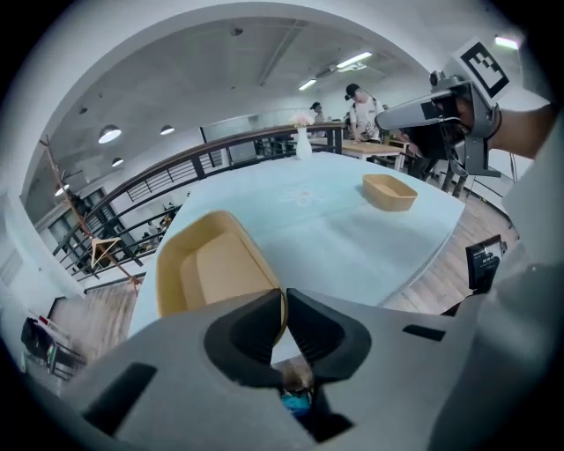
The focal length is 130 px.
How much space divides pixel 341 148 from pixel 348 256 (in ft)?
4.34

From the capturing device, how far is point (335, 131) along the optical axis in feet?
3.43

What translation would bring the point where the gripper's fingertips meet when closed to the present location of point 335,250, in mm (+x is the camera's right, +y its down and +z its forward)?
(84, -8, 110)

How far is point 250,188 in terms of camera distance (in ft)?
1.72

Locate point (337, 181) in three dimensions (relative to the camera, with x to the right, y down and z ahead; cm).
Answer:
(20.3, -15.8, 45.9)

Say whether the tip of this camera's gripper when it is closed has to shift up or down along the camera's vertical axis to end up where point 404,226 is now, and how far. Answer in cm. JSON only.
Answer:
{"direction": "up", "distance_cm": 4.9}

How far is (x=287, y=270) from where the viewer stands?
204 millimetres

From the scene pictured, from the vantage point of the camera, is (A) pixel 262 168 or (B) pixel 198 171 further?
(B) pixel 198 171

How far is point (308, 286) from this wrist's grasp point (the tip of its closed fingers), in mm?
81

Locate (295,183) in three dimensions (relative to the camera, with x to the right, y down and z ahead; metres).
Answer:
(0.051, -0.155, 0.488)

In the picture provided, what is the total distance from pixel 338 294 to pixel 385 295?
67 mm

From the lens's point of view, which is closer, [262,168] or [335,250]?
[335,250]

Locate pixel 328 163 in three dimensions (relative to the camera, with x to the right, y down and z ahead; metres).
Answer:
(0.259, -0.344, 0.686)

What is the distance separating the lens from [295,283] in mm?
185

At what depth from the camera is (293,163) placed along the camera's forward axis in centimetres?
76.3

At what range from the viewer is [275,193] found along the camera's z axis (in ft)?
1.46

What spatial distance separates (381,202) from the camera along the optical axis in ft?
0.95

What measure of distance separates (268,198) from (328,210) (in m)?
0.19

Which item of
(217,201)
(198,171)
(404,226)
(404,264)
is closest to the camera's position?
(404,264)

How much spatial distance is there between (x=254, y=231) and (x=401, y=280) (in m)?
0.29

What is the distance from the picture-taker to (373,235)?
0.753 ft

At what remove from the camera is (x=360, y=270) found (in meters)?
0.18

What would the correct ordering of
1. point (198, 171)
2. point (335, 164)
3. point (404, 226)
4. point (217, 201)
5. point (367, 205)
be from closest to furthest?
1. point (404, 226)
2. point (367, 205)
3. point (217, 201)
4. point (335, 164)
5. point (198, 171)

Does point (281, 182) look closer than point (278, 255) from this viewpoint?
No

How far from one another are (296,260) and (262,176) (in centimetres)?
52.1

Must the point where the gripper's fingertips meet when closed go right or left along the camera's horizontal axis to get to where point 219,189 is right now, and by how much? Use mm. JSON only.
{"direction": "left", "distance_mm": 298}

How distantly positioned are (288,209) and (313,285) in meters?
0.22
